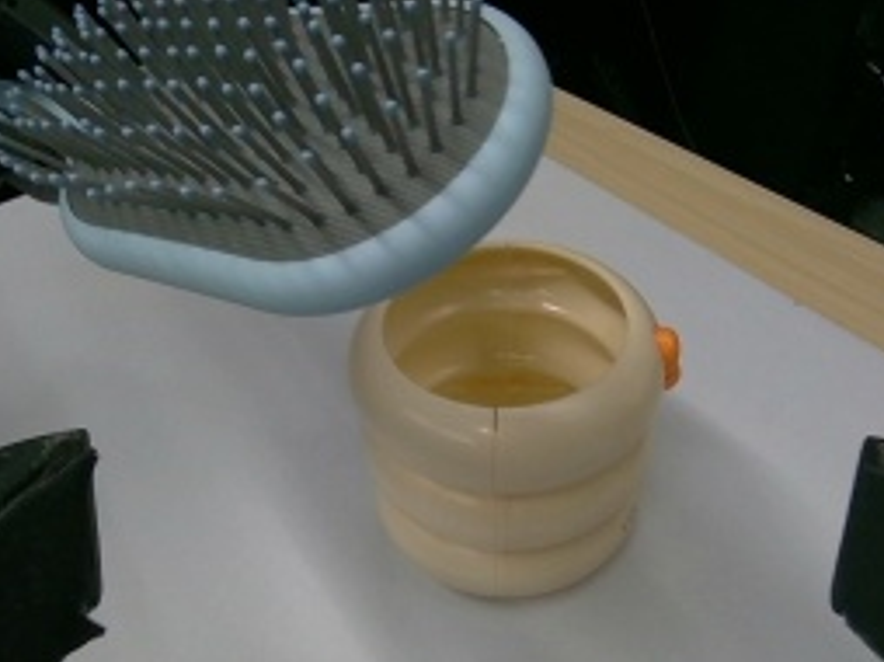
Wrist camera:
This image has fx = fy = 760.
Operator: Need to know how long the cream ribbed cup @ (506,440) is before moving on.
a: 4 centimetres b: 12 centimetres c: 21 centimetres d: 7 centimetres
Robot: b
Operator: How wide is the cream ribbed cup @ (506,440), for grasping purposes?
a: 5 centimetres b: 15 centimetres c: 9 centimetres
Robot: c
Operator: What's the depth of the small orange knob @ (666,350) in this frame?
a: 43 centimetres b: 24 centimetres
Robot: b
